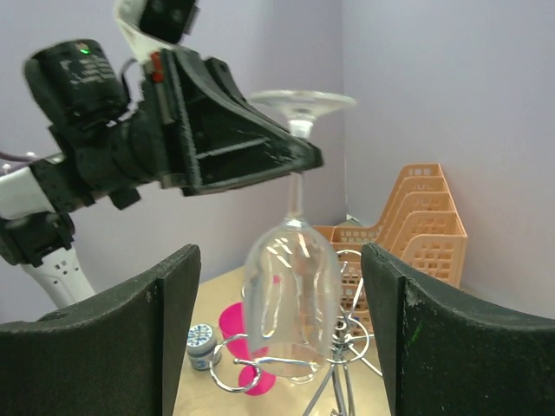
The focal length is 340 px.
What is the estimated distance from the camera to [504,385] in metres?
0.058

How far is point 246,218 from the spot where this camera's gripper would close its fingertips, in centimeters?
85.3

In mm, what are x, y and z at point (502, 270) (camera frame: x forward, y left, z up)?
(752, -490, -130)

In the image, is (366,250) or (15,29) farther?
(15,29)

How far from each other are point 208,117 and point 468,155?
0.685 meters

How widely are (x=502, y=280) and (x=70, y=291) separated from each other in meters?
0.858

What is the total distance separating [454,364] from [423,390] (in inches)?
0.81

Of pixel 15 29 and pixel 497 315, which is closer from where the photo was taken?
pixel 497 315

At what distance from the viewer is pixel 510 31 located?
1.942ft

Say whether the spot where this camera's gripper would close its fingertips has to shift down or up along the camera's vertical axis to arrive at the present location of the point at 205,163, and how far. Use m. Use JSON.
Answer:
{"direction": "up", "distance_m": 0.049}

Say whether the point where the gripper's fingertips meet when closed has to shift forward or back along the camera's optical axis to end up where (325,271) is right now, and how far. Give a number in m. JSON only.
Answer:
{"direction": "forward", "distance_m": 0.066}

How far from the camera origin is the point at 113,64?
730mm

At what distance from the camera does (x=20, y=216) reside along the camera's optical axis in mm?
441

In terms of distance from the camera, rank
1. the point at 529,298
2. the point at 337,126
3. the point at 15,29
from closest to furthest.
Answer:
the point at 15,29, the point at 529,298, the point at 337,126

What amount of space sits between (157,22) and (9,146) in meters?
0.661

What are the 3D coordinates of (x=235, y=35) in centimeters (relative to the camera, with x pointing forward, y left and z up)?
(81.1, 11.5, 42.6)

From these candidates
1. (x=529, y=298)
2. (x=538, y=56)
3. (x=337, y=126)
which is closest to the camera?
(x=538, y=56)

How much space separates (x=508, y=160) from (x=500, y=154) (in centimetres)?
1.9

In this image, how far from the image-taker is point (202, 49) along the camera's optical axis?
2.579 ft

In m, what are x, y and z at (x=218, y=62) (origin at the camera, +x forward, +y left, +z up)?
(0.259, 0.049, 0.114)

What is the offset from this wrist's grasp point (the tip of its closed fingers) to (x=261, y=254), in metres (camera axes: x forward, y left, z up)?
(0.071, 0.013, -0.011)

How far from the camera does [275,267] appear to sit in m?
0.216

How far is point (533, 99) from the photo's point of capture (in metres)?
0.597

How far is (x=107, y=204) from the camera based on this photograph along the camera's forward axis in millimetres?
792

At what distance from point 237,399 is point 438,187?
60.0 centimetres

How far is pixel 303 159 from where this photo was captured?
0.211 m

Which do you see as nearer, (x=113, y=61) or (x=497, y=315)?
(x=497, y=315)
